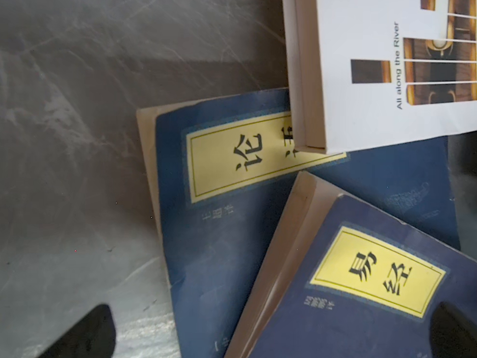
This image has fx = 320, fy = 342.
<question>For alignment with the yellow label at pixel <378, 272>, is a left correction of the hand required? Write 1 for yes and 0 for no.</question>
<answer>0</answer>
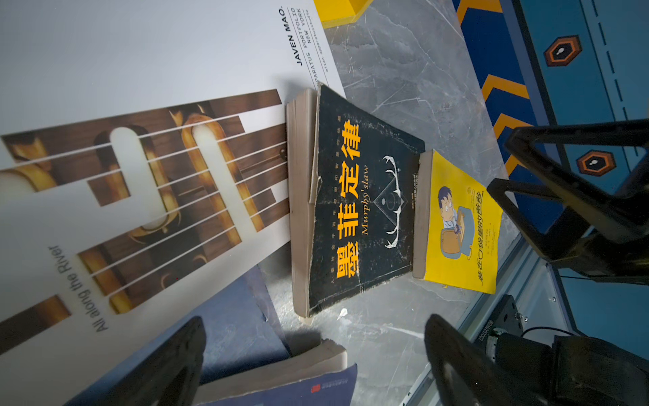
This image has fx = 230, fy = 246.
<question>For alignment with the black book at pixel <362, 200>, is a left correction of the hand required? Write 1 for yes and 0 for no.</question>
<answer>0</answer>
